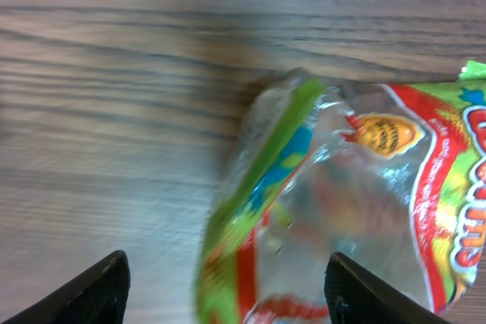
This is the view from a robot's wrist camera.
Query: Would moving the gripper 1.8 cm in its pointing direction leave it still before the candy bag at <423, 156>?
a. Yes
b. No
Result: a
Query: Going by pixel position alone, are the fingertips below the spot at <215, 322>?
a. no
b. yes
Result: a
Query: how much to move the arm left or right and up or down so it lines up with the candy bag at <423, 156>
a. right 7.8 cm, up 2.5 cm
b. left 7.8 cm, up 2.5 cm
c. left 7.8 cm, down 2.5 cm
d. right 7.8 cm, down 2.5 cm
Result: a
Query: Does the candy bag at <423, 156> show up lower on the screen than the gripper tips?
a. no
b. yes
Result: a
